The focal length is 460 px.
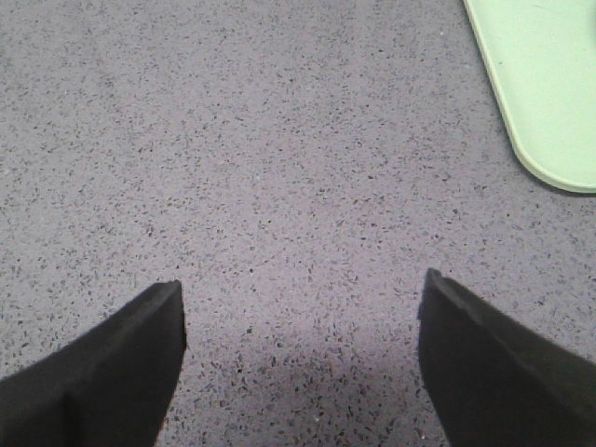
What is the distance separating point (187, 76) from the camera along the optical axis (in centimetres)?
33.5

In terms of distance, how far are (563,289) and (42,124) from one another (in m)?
0.336

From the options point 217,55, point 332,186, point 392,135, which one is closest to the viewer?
point 332,186

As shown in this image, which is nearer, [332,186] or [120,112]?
[332,186]

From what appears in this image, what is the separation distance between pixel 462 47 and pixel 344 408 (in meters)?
0.268

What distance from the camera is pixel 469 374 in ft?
0.295

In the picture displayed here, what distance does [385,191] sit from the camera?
0.901ft

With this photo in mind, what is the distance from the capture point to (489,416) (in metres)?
0.083

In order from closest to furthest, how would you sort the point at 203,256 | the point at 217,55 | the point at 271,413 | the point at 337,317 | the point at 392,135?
the point at 271,413, the point at 337,317, the point at 203,256, the point at 392,135, the point at 217,55

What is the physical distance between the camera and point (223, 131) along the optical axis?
0.305m

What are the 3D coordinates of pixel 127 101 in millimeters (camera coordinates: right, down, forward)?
(-121, -72, 324)

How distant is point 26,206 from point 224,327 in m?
0.148

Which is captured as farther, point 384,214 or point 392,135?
point 392,135

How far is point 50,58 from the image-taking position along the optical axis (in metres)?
0.352

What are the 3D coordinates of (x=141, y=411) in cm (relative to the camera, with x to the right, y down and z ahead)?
(-3.0, 4.0, 8.8)

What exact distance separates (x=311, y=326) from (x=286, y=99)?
0.162 m

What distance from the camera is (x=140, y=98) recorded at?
32.5 centimetres

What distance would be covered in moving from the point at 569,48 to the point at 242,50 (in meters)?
0.240

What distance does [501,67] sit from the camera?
1.074 feet

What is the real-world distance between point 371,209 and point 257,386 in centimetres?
11.6

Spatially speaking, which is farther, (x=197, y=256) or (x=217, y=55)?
(x=217, y=55)

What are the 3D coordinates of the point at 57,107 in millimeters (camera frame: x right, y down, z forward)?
(-169, -67, 323)

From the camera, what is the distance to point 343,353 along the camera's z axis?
22.4 cm
